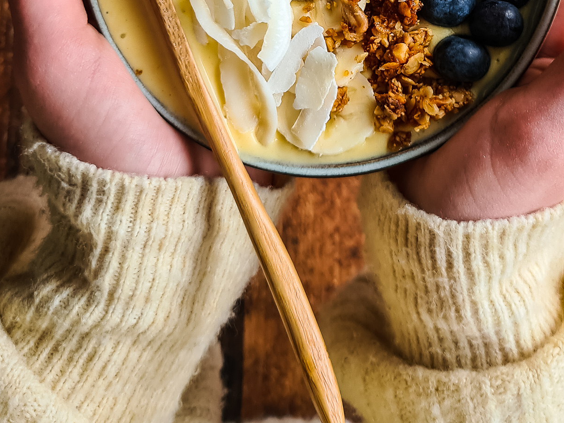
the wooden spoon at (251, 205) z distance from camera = 33.4 centimetres
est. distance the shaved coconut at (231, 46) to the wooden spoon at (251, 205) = 4.8 centimetres
